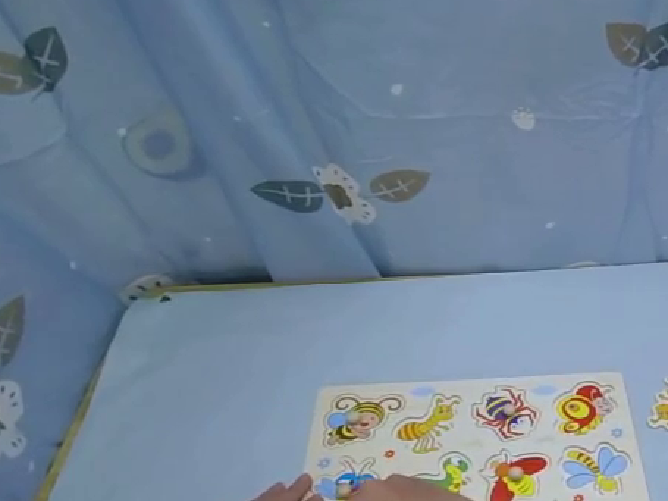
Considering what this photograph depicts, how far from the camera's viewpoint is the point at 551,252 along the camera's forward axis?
2.504ft

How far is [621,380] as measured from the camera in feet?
2.062

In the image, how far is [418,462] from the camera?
61.1cm

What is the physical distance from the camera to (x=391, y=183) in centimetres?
72.4

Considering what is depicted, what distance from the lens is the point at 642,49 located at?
0.571 metres

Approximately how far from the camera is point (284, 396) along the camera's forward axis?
746mm

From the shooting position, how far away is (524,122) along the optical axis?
2.100ft

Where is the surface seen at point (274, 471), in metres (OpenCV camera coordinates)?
(-0.057, 0.242, 0.710)

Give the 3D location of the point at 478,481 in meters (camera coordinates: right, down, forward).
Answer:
(0.121, 0.222, 0.581)

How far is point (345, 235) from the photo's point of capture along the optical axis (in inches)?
30.75

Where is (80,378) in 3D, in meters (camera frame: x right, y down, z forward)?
(-0.238, 0.140, 0.754)

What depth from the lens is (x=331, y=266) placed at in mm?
819
